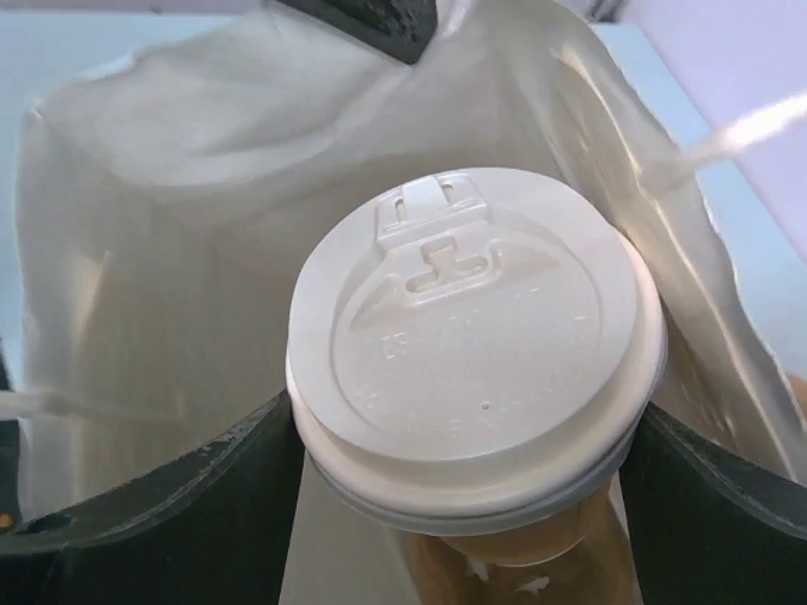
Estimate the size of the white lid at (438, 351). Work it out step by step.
Actual span ~ 7.9 cm
Edges: (288, 351), (662, 351)
Span in the image = 662 - 288 = 374 px
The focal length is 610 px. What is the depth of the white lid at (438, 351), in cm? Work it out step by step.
Distance = focal length * actual span / span in the image = 610 * 7.9 / 374 = 12.9 cm
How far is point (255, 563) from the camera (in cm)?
10.7
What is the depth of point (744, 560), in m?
0.08
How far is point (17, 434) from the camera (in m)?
0.31
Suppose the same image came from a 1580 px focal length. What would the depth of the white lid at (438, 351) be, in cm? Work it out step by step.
Distance = focal length * actual span / span in the image = 1580 * 7.9 / 374 = 33.4 cm
